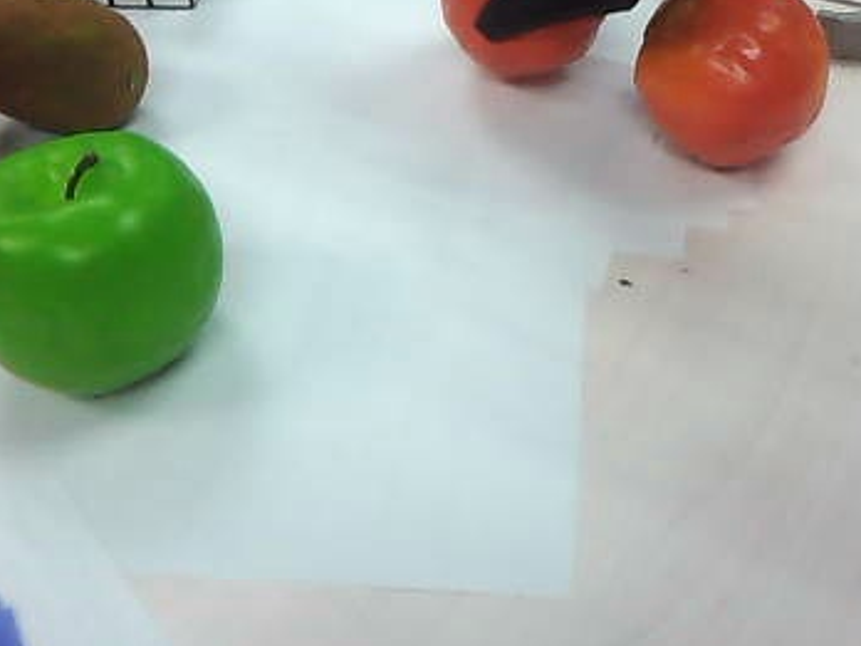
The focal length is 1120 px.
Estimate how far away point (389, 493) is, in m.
0.337
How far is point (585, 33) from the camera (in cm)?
48.8
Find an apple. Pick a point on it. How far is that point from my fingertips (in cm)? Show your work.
Where the fingertips would meet: at (441, 616), depth ≈ 9.5 cm
Apple: at (80, 251), depth ≈ 32.7 cm
Ahead = object depth - fingertip depth = 32.7 - 9.5 = 23.2 cm
Right of the fingertips ≈ -12.7 cm
Down from the fingertips ≈ -1.3 cm
Total distance = √(ahead² + right² + down²) = √(23.2² + (-12.7)² + (-1.3)²) = 26.5 cm
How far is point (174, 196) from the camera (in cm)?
35.0
